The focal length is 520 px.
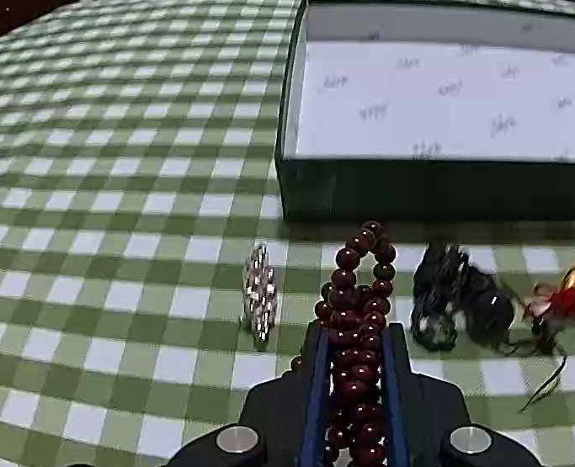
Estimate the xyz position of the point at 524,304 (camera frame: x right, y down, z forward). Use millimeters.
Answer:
(92, 29, 187)

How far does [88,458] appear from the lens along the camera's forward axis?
15.2 cm

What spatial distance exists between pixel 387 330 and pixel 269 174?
0.505 feet

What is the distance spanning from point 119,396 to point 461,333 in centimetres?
12.5

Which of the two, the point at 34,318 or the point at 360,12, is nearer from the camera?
the point at 34,318

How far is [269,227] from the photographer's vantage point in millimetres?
229

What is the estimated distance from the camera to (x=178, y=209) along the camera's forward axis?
24.1 cm

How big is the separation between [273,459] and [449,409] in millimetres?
32

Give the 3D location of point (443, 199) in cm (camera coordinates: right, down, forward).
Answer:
(6.6, -1.4, 21.3)

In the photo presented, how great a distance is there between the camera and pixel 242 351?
18.2 cm

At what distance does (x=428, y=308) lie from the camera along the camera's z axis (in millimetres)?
181

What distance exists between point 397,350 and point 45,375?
0.139 metres

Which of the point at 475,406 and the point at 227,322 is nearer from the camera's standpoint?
the point at 475,406

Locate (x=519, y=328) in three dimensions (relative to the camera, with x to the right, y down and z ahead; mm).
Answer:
(86, 37, 179)

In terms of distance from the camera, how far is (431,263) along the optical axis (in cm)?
19.3

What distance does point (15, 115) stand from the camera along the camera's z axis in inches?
12.84

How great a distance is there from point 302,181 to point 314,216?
2.1 centimetres

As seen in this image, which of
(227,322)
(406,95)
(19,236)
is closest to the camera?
(227,322)

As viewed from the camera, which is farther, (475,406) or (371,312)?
(475,406)

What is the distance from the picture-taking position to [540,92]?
1.011 ft

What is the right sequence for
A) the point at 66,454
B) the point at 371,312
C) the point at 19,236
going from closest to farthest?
1. the point at 371,312
2. the point at 66,454
3. the point at 19,236

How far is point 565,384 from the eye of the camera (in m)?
0.159

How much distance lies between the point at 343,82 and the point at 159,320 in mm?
201
